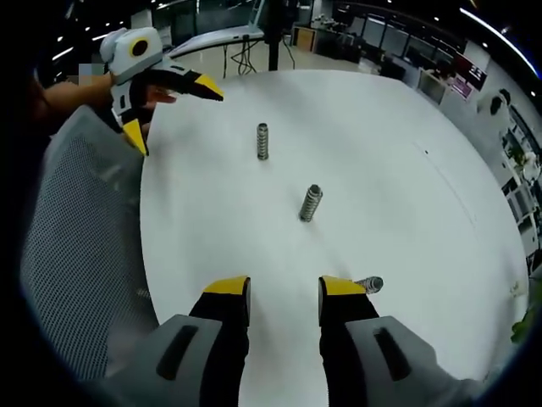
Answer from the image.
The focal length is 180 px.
**Question:** How far is it from point (330, 60) over to point (189, 97) (centimetres)?
**Answer:** 457.6 cm

**Question:** How far is it from point (186, 236) over to point (284, 81) (centimetres)?
**Answer:** 47.9 cm

**Question:** How far is it from point (305, 214) over to point (178, 231) (centimetres)?
**Answer:** 15.5 cm

**Question:** Point (284, 81) is how far from the camera (centimetres)?
**Answer:** 44.1 cm

